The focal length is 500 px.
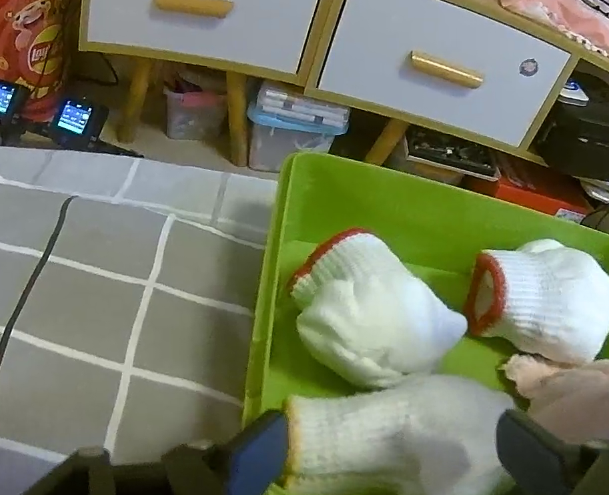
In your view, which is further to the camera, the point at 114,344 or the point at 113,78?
the point at 113,78

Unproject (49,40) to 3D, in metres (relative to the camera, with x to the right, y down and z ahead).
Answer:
(-0.503, -0.402, 0.808)

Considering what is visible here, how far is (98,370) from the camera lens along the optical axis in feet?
0.742

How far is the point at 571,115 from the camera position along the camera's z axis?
71.7cm

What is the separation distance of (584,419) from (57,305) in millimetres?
272

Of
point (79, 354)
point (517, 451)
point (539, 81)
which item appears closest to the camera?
point (517, 451)

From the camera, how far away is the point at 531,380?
26.6 cm

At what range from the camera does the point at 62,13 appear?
2.631ft

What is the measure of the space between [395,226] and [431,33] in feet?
1.658

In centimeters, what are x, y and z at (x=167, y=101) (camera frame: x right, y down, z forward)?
(-26.3, -27.5, 88.6)

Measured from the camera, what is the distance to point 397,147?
0.885 metres

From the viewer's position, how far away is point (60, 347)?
9.04 inches

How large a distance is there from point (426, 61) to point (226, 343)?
604mm

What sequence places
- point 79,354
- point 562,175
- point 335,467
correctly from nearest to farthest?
1. point 335,467
2. point 79,354
3. point 562,175

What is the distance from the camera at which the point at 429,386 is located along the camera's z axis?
195 mm

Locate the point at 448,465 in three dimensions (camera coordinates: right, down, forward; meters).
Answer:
(0.050, 0.078, 0.160)

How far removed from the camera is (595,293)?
0.896 feet

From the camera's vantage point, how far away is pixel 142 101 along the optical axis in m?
0.848

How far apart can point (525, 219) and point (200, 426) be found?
9.41 inches

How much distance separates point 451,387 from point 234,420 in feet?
0.338

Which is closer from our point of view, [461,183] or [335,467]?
[335,467]

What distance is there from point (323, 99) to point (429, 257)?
0.525 m

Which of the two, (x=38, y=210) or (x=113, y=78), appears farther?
(x=113, y=78)
